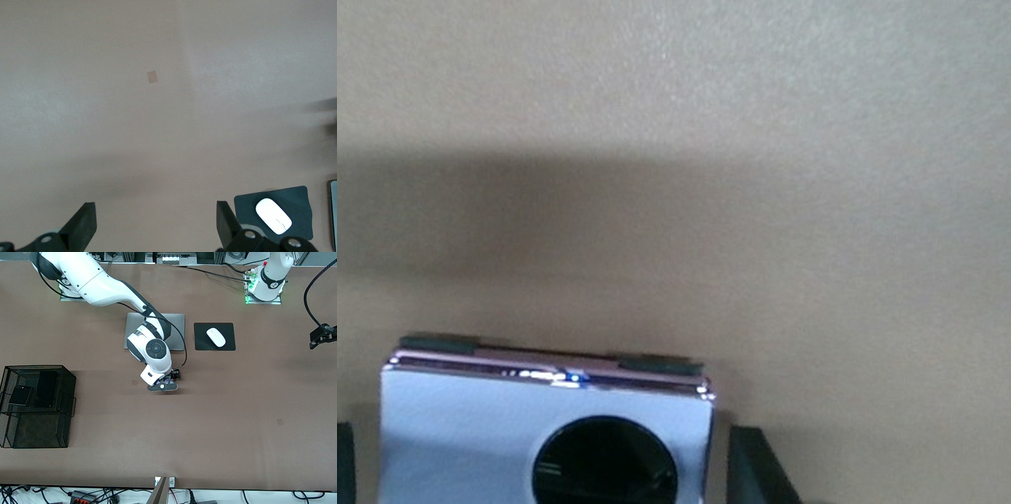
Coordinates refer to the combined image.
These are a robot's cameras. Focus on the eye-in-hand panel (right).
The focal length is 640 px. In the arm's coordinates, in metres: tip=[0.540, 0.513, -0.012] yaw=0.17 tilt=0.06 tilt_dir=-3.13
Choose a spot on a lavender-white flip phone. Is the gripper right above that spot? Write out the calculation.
Lavender-white flip phone: at (472, 470)
Spot straight below the gripper: (547, 438)
Gap right in the image ≈ -0.013 m
Gap up in the image ≈ 0.005 m (measured in the arm's xy plane; from this camera angle, the point appears below the landing spot)
Image right, in the arm's axes = (cos(yaw), sin(yaw)) = (cos(0.17), sin(0.17)) = (0.986, 0.169)
Image up, in the arm's axes = (-sin(yaw), cos(yaw)) = (-0.169, 0.986)
Move = gap right × image right + gap up × image up = -0.013 × (0.986, 0.169) + 0.005 × (-0.169, 0.986) = (-0.014, 0.003) m
New position = tip + move = (0.540, 0.513) + (-0.014, 0.003) = (0.526, 0.516) m
Length of the move = √((-0.014)² + 0.003²) = 0.014 m
Lined up (within 0.02 m)? 0.014 < 0.02, so yes
